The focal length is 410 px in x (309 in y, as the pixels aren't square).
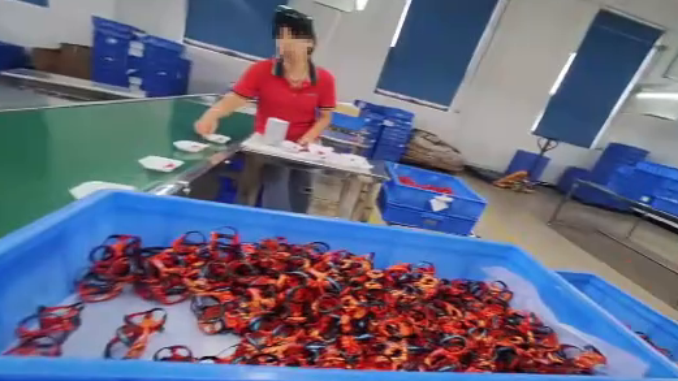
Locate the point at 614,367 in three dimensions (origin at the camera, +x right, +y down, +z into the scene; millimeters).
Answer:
(315, 267, 395)

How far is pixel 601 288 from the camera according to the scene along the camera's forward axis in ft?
2.977

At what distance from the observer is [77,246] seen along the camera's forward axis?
0.544 meters

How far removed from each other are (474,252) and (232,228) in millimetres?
400

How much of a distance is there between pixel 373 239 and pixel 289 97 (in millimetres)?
1468

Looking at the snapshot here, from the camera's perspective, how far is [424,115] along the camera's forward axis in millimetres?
7248

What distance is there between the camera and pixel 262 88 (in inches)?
75.89

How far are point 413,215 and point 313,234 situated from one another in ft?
3.703

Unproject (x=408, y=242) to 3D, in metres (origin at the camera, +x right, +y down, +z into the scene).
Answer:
(0.114, 0.113, 0.645)

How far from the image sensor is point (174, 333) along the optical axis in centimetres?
47.4

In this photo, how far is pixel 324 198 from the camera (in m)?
3.450

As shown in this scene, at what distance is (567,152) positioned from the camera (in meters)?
7.440

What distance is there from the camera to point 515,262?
64.4 cm

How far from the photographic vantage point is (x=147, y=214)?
2.083ft

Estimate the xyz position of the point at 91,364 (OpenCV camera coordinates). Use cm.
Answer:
(-17.4, 16.5, 29.4)
